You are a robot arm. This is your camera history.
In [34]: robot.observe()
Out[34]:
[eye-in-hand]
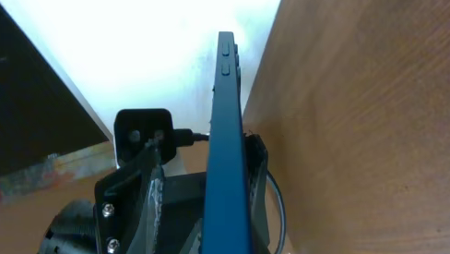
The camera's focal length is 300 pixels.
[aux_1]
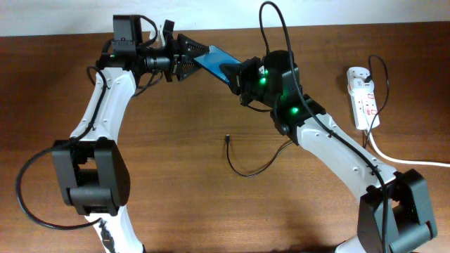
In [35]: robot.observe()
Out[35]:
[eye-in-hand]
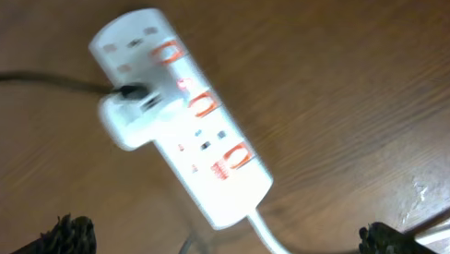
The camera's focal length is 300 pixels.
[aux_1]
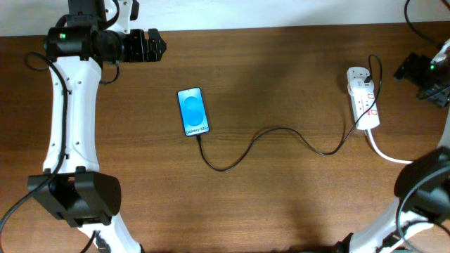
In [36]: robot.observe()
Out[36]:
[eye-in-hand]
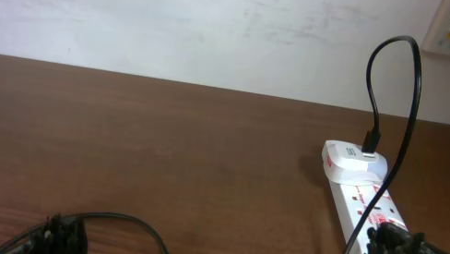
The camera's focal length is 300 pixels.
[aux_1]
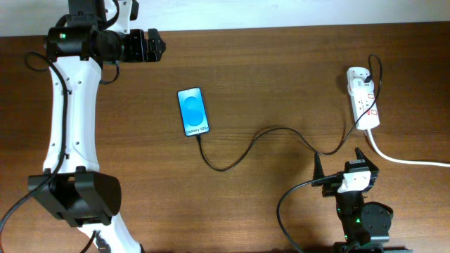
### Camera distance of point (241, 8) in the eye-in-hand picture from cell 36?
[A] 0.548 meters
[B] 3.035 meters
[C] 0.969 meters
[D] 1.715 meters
A

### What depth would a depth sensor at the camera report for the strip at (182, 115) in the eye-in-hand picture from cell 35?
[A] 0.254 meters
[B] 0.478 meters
A

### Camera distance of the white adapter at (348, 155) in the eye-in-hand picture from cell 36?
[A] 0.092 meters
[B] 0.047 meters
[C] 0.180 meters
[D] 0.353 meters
D

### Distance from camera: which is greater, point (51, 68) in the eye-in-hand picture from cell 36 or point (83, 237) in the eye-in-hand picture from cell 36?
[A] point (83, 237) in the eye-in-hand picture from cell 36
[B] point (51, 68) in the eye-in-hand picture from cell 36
B

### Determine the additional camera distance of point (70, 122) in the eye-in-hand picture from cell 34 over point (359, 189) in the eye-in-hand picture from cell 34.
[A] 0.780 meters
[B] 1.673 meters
A

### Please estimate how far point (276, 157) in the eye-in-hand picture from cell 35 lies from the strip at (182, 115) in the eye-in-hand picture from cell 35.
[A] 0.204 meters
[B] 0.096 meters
B

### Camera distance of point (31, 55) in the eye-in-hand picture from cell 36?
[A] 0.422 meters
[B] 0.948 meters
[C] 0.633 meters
C

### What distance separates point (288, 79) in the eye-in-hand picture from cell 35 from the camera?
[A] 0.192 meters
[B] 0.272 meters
B

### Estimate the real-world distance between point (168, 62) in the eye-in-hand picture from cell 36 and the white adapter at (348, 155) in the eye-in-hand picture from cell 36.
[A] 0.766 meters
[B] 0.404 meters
B

